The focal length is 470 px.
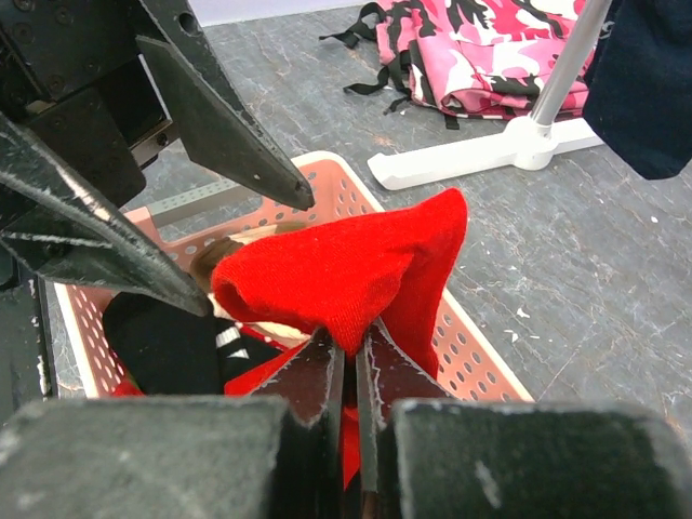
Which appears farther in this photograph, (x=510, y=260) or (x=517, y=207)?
(x=517, y=207)

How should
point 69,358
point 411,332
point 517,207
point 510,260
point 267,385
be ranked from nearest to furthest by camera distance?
point 267,385
point 411,332
point 69,358
point 510,260
point 517,207

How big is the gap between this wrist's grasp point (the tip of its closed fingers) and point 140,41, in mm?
129

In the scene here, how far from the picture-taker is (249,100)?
0.521 m

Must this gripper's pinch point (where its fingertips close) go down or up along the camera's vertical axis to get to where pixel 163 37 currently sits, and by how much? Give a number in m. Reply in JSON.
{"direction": "up", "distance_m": 0.097}

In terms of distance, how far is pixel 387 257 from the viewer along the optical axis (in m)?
0.119

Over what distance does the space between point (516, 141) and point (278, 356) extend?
0.339 m

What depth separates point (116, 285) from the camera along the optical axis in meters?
0.174

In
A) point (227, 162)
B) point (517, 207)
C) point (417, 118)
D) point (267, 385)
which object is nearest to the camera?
point (267, 385)

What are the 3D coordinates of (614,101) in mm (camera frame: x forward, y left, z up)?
(289, -170, 100)

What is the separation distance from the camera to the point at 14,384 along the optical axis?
32.4 centimetres

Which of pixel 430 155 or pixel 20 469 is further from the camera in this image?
pixel 430 155

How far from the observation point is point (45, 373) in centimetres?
33.1

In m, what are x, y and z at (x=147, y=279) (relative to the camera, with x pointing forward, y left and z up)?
(0.162, 0.068, -0.007)

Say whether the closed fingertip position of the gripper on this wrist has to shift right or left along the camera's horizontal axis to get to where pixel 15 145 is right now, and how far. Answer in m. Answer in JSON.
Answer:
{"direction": "left", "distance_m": 0.099}

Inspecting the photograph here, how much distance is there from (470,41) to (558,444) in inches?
24.50

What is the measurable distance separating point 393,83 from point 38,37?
0.452m

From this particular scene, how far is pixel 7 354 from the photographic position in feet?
1.101

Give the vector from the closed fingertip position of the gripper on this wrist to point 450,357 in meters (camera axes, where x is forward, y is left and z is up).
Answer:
(0.167, -0.069, -0.049)

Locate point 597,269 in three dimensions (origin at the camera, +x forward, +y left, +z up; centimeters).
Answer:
(42.5, -23.3, -1.0)

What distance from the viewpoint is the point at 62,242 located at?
16.6cm

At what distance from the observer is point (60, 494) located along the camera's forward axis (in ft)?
0.099

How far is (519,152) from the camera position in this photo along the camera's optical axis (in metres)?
0.482

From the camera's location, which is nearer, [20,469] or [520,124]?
[20,469]

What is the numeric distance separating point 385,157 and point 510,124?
151 mm

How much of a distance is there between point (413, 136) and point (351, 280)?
1.403 ft

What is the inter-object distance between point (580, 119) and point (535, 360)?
30.8 cm
